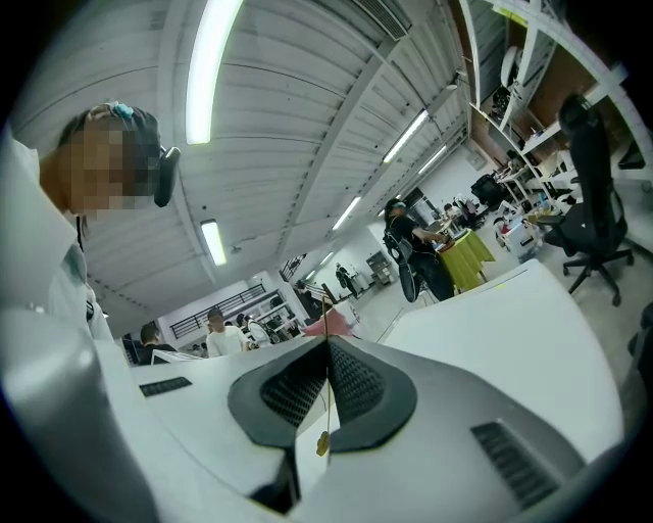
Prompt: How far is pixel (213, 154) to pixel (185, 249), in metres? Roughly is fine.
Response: 1.8

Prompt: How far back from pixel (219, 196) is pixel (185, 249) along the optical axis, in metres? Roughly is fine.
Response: 0.3

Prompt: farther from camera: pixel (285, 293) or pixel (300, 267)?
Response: pixel (300, 267)

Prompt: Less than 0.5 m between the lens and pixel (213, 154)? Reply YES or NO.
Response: NO

